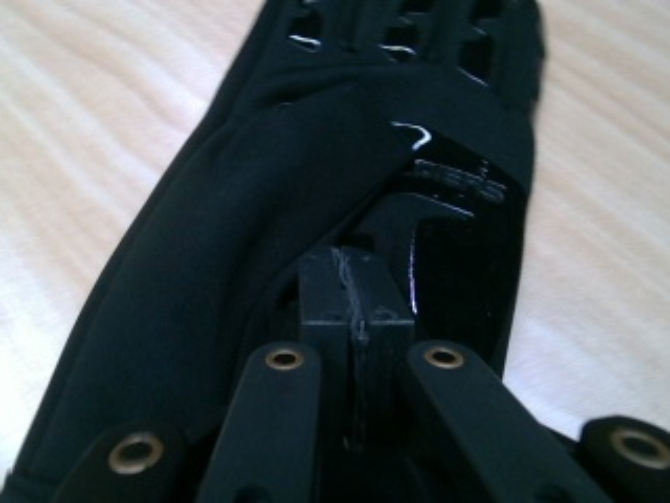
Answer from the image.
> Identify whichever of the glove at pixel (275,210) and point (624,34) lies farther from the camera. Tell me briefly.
Point (624,34) lies farther out.
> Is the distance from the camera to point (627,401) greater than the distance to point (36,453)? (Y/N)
Y
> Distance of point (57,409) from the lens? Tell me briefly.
Around 3.3 in.
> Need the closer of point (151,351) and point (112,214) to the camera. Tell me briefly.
It's point (151,351).
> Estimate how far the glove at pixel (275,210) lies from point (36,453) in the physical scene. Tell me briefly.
roughly 2.7 in
